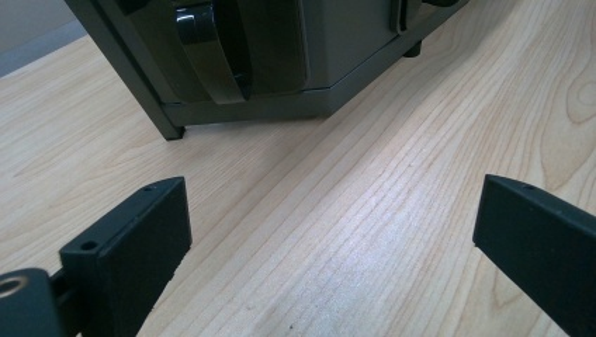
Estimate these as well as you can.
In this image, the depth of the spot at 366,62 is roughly sixteen centimetres.
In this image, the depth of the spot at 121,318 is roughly six centimetres.
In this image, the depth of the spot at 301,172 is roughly fifteen centimetres.
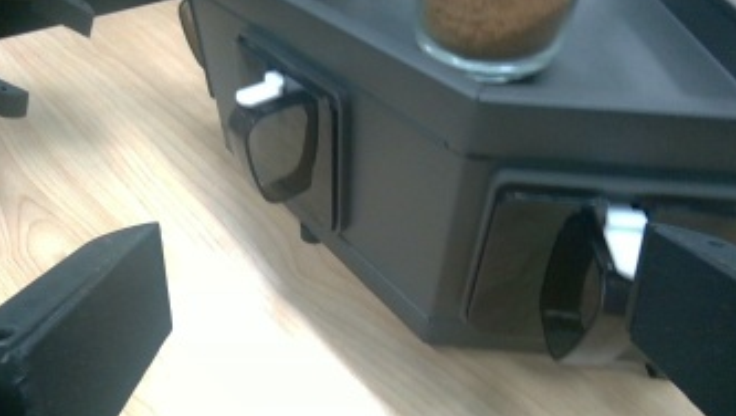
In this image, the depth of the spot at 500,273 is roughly seventeen centimetres.
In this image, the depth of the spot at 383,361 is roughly twenty-three centimetres.
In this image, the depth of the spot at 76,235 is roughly twenty-eight centimetres.
